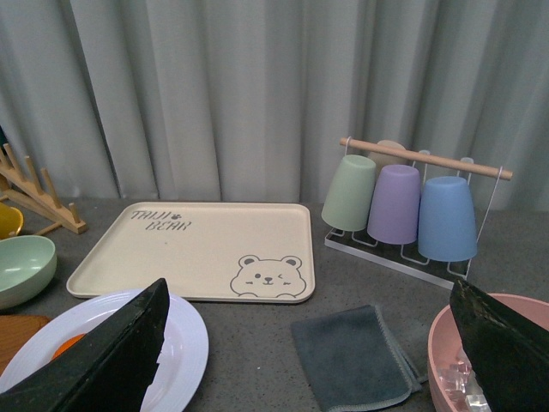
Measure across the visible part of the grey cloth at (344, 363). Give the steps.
Actual size ≈ 12.1 cm
Edge pixels: (304, 373), (401, 350)
Size in pixels = √((401 - 304)² + (373 - 350)²) = 100 px
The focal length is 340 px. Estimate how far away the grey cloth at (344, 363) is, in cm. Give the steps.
Distance = focal length · actual size / size in pixels = 340 · 12.1 / 100 = 41.1 cm
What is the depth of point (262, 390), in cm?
38.2
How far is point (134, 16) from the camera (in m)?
0.595
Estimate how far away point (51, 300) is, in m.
0.509
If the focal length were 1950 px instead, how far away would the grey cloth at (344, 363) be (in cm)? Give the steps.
Distance = focal length · actual size / size in pixels = 1950 · 12.1 / 100 = 235.9 cm
